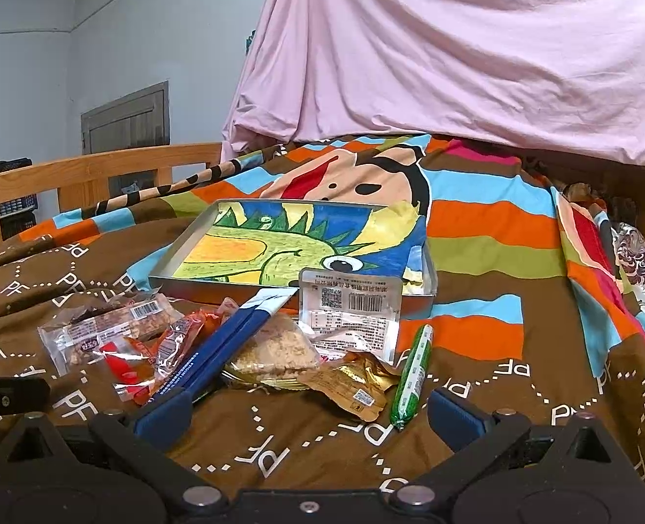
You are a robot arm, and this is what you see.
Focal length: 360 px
- Point to an orange-red pack, then give the depth in cm.
- (154,356), 25.7 centimeters
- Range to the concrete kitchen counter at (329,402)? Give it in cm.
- I can't answer that: there isn't a concrete kitchen counter in the photo.
- what is distance between pixel (433,254) and the striped cartoon blanket at (491,220)
Give it in cm.
- About 11.9 centimeters apart.
- Locate a white barcode pouch and estimate the distance from the camera (cm).
- (349,315), 34.5 centimeters
- Locate the blue stick pack with one point.
- (227,344)
